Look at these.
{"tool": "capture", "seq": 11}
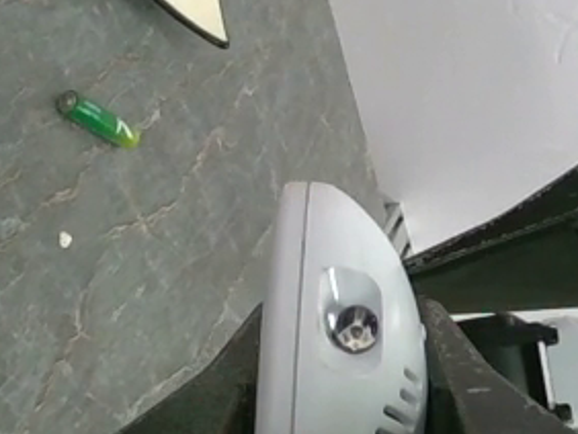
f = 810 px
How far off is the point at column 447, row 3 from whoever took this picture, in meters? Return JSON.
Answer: {"answer_m": 0.725}
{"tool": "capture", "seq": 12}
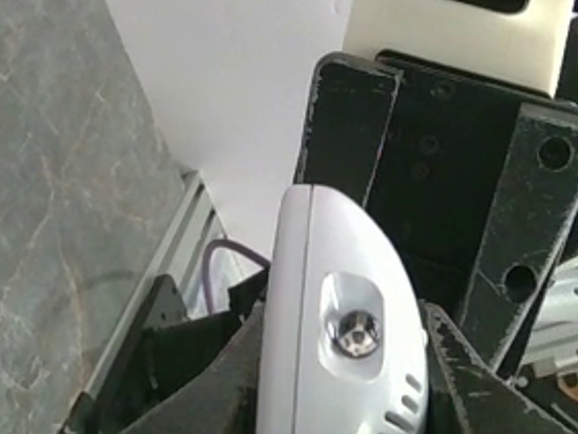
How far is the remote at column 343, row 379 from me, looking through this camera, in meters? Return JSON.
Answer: {"answer_m": 0.086}
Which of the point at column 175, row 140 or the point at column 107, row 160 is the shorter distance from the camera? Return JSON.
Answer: {"answer": "point at column 107, row 160"}
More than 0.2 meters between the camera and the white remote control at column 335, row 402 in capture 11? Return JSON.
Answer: {"answer": false}
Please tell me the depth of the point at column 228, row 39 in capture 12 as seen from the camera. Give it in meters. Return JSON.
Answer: {"answer_m": 0.757}
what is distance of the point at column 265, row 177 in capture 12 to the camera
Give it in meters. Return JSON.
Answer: {"answer_m": 0.815}
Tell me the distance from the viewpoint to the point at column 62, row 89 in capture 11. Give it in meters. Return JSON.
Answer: {"answer_m": 0.333}
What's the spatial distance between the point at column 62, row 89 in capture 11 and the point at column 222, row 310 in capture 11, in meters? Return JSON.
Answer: {"answer_m": 0.148}
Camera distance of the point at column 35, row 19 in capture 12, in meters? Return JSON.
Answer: {"answer_m": 0.565}
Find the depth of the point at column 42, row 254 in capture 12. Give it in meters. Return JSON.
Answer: {"answer_m": 0.475}
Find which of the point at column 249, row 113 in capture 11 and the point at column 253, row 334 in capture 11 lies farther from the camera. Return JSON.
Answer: {"answer": "point at column 249, row 113 in capture 11"}
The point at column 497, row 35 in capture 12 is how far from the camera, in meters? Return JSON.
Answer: {"answer_m": 0.205}
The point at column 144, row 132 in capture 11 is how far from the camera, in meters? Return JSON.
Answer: {"answer_m": 0.387}
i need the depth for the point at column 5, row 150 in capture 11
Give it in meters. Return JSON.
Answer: {"answer_m": 0.296}
